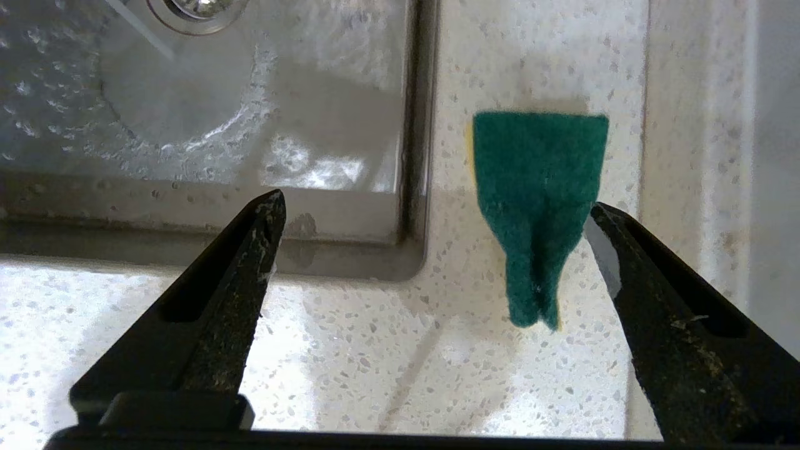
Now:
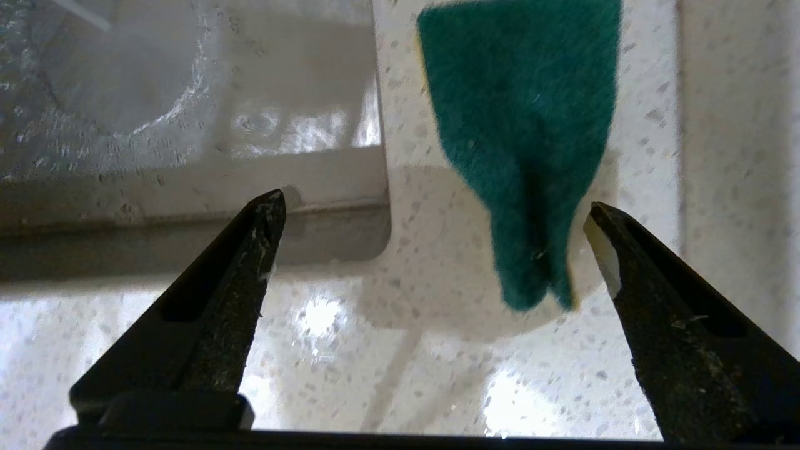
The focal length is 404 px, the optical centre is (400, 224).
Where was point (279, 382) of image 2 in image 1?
[319, 367]
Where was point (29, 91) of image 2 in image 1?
[85, 96]
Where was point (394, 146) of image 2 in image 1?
[439, 198]
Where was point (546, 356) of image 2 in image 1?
[530, 370]
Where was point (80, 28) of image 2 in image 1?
[146, 52]
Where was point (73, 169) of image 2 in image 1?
[107, 170]
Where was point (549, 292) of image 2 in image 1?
[540, 318]
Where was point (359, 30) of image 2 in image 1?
[389, 96]
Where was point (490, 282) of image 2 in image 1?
[496, 308]
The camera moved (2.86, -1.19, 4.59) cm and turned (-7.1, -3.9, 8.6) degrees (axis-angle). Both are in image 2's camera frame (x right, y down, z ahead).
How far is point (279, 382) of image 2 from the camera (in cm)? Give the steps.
In image 1: (319, 367)
Lens distortion: small
With the camera's turn undone = (319, 367) rotated by (7.1, 3.9, -8.6) degrees = (367, 320)
Parallax in x = 367 - 279 = 88 px
Pixels from centre = 367 - 400 = -33 px
Depth = (focal length · move right - pixels from centre · move ahead) / parallax = (404 · 2.86 - (-33) · 4.59) / 88 = (1155.44 - (-151.47)) / 88 = 1306.91 / 88 = 14.9 cm
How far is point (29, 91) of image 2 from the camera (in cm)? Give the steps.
In image 1: (85, 96)
Lens distortion: small
With the camera's turn undone = (85, 96) rotated by (7.1, 3.9, -8.6) degrees = (97, 94)
Parallax in x = 97 - 29 = 68 px
Pixels from centre = 97 - 400 = -303 px
Depth = (focal length · move right - pixels from centre · move ahead) / parallax = (404 · 2.86 - (-303) · 4.59) / 68 = (1155.44 - (-1390.77)) / 68 = 2546.21 / 68 = 37.4 cm
